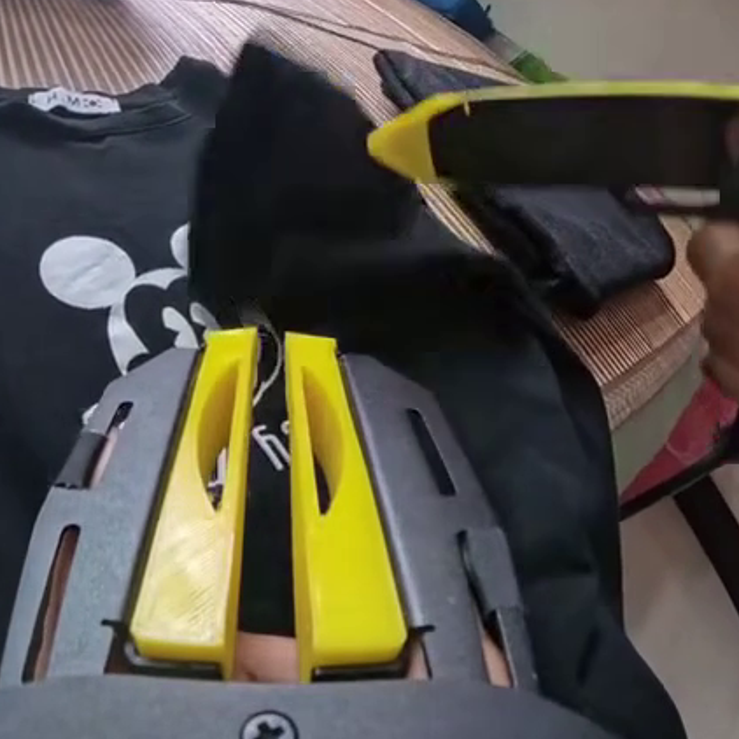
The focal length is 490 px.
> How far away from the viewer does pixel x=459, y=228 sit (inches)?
Pixel x=459, y=228 is at a depth of 16.8 inches.
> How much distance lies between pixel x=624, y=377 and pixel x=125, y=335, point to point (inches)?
The real-world distance between pixel x=624, y=377 and pixel x=125, y=335 is approximately 16.4 inches.
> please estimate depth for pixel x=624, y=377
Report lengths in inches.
The range from the camera to pixel x=624, y=377 is 17.1 inches.
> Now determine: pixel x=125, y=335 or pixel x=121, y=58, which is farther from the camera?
Looking at pixel x=125, y=335 and pixel x=121, y=58, the one further back is pixel x=121, y=58.
